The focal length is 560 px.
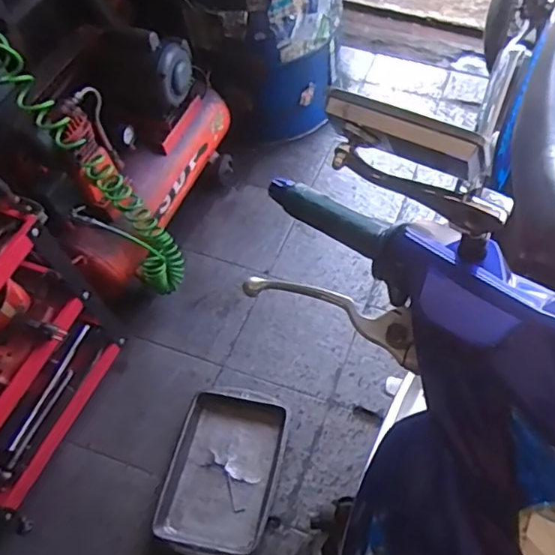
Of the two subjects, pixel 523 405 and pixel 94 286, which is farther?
pixel 94 286

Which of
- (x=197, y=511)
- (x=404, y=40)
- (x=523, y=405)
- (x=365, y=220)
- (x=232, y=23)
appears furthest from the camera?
(x=404, y=40)

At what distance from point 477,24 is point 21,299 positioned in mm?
1893

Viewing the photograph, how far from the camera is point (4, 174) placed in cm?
130.7

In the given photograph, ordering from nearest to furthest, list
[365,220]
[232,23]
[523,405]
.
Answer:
1. [523,405]
2. [365,220]
3. [232,23]

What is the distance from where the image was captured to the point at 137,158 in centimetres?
146.6

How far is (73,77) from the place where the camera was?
4.573 ft

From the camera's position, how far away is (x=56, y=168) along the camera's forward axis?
1.255 metres

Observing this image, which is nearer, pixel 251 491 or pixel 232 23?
pixel 251 491

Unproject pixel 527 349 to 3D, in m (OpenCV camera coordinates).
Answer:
(0.170, 0.049, 0.365)

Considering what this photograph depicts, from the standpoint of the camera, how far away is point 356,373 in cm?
142.2

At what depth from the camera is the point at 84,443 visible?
1.419m

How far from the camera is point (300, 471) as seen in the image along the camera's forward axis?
52.00 inches

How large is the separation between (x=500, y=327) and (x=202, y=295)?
124.4 cm

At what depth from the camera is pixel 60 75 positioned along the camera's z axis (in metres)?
1.376

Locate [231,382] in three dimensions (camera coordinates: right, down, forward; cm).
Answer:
(-11.1, 26.6, 145.6)

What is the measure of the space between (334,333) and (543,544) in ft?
3.592

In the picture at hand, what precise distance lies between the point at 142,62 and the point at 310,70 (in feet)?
1.633

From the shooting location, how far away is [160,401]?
4.793 ft

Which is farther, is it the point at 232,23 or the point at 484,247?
the point at 232,23

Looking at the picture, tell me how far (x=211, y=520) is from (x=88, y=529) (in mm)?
291

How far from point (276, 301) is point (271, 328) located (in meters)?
0.083

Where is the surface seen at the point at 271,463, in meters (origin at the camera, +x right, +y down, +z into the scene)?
(-0.008, 0.428, 1.323)
